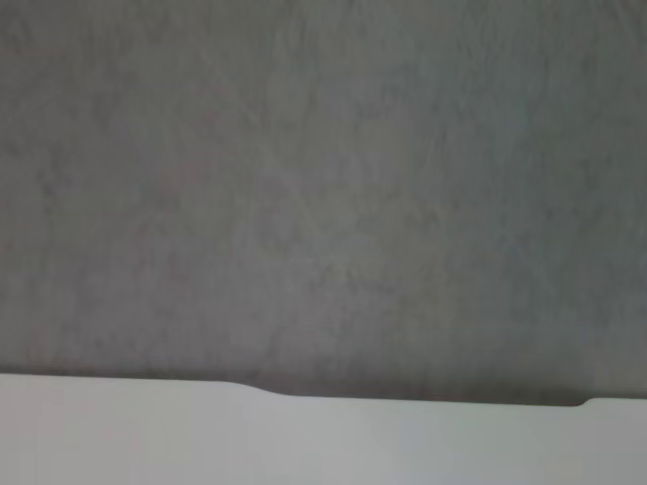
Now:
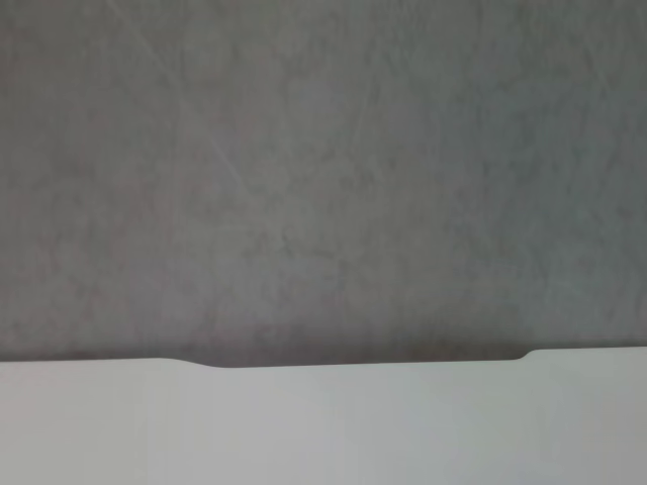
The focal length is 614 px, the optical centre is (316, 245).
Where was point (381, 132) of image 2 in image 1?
[445, 176]
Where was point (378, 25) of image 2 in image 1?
[446, 76]
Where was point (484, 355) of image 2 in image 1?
[542, 401]
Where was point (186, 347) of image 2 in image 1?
[250, 373]
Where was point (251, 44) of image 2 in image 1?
[326, 92]
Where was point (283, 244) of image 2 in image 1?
[346, 279]
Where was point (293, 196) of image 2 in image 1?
[358, 234]
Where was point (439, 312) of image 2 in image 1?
[497, 355]
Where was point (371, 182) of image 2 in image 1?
[433, 223]
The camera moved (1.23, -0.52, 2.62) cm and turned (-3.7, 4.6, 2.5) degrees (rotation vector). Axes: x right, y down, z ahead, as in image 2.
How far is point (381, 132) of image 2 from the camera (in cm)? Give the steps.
Same point in image 1: (445, 176)
Lens distortion: small
With the camera's turn undone = (445, 176) rotated by (3.7, -4.6, -2.5) degrees = (391, 132)
Shift in x = 391 - 381 = 10 px
Pixels from centre = 391 - 316 = 75 px
Depth = (focal length · move right - pixels from centre · move ahead) / shift = (614 · 1.23 - 75 · 2.62) / 10 = (755.22 - 196.5) / 10 = 558.72 / 10 = 55.9 cm
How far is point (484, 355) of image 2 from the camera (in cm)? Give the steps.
Same point in image 1: (542, 401)
Lens distortion: small
With the camera's turn undone = (542, 401) rotated by (3.7, -4.6, -2.5) degrees = (490, 347)
Shift in y = 347 - 355 = -8 px, too small to triangulate
Estimated depth ≈ 67.1 cm
